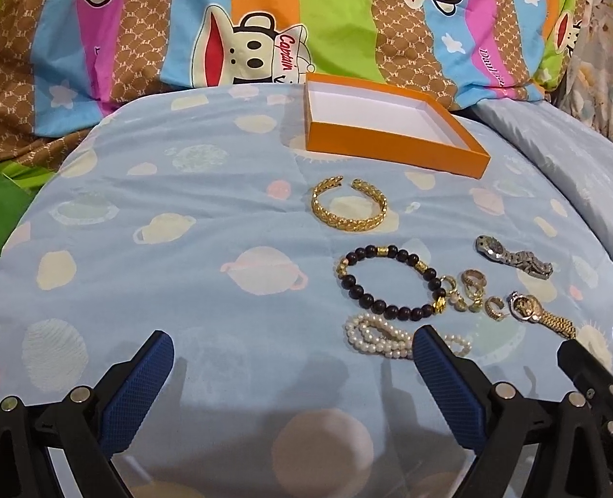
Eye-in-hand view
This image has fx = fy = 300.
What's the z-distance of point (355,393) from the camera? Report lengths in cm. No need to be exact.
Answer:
13 centimetres
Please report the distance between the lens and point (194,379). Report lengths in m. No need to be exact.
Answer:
0.13 metres
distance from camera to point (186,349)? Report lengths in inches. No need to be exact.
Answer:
5 inches
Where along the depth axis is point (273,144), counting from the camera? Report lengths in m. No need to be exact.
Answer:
0.28 metres
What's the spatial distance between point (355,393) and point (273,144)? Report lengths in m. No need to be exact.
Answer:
0.24 metres
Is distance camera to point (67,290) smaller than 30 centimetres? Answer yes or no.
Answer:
yes
